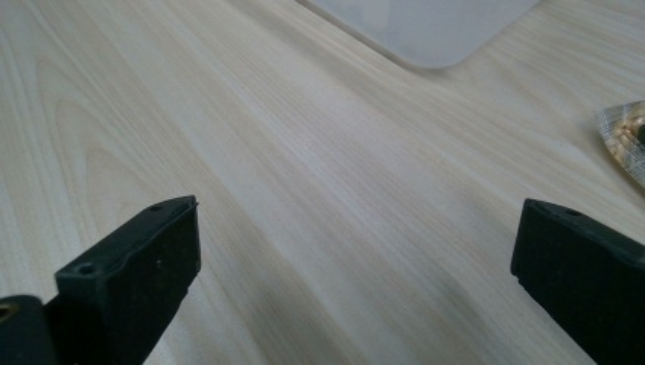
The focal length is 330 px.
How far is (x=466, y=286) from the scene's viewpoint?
11.4 cm

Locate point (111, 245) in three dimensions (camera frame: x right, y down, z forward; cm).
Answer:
(-3.9, 1.2, 6.1)

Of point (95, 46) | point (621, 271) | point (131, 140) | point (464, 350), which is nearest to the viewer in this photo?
point (621, 271)

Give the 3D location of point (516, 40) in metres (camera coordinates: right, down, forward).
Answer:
(0.108, -0.079, 0.182)

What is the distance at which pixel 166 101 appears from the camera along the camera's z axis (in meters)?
0.166

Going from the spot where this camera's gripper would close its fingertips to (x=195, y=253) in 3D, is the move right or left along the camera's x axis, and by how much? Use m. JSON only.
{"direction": "left", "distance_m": 0.041}

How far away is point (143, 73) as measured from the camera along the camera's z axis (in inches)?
6.99

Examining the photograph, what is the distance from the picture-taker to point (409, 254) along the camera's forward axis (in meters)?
0.121

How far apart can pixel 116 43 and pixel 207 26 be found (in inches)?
2.12

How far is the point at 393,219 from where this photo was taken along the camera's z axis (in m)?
0.128

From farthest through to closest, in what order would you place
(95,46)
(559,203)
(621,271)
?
(95,46)
(559,203)
(621,271)

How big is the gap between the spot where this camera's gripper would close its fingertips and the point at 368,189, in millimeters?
26

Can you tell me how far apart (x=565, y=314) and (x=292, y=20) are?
0.191 metres

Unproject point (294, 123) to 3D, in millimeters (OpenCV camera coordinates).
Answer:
(-13, -27, 155)

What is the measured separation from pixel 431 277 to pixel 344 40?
0.446ft

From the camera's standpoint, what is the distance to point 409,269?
0.387 ft

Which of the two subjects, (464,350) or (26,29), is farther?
(26,29)

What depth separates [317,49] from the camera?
0.183 metres

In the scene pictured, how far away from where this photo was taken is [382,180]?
138 mm

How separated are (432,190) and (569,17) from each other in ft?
0.498

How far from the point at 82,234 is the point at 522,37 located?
23.6 cm

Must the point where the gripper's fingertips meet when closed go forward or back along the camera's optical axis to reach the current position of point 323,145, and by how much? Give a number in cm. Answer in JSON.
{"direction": "forward", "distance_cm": 3.6}

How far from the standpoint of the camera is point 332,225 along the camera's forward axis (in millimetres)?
128

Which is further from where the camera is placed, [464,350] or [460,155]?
[460,155]

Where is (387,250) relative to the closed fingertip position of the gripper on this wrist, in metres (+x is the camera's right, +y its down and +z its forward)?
(0.015, 0.019, 0.010)

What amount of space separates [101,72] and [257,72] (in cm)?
8.7
